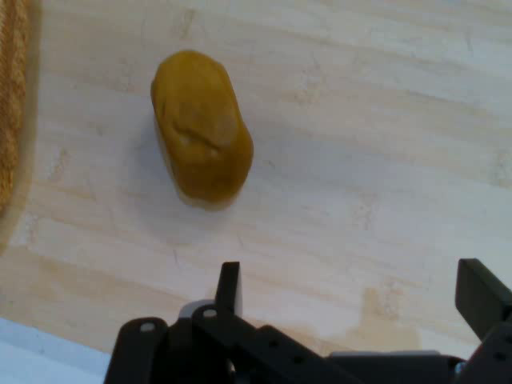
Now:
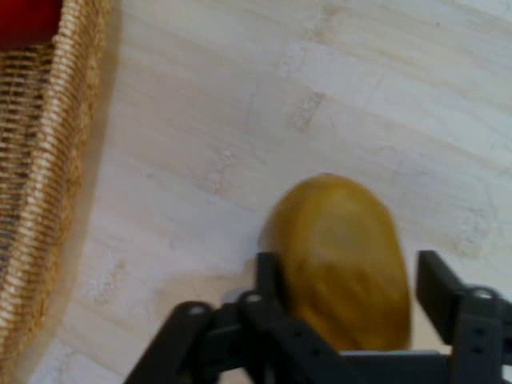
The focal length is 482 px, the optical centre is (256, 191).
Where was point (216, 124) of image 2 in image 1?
[120, 43]
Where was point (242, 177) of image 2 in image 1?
[144, 76]
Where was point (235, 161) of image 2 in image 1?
[137, 66]
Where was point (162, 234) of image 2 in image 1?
[91, 126]
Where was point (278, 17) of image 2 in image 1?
out of view
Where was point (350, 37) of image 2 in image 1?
out of view
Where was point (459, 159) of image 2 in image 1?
[293, 39]
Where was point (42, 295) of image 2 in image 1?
[8, 164]
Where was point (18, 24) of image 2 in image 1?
out of view
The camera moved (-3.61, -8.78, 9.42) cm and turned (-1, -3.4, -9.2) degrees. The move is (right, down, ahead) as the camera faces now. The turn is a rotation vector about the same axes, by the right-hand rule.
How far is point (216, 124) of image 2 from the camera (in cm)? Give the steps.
In image 1: (120, 43)
Lens distortion: small
Corrected for the turn = (120, 43) rotated by (1, 3.4, 9.2) degrees = (175, 18)
Shift in y = 18 - 124 = -106 px
Pixels from centre = 18 - 191 = -173 px
Depth = (focal length · move down - pixels from centre · move ahead) / shift = (482 · (-8.78) - (-173) · 9.42) / (-106) = (-4231.96 - (-1629.66)) / (-106) = -2602.3 / (-106) = 24.6 cm
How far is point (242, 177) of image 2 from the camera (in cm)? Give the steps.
In image 1: (144, 76)
Lens distortion: small
Corrected for the turn = (144, 76) rotated by (1, 3.4, 9.2) degrees = (193, 54)
Shift in y = 54 - 177 = -123 px
Pixels from centre = 54 - 191 = -137 px
Depth = (focal length · move down - pixels from centre · move ahead) / shift = (482 · (-8.78) - (-137) · 9.42) / (-123) = (-4231.96 - (-1290.54)) / (-123) = -2941.42 / (-123) = 23.9 cm
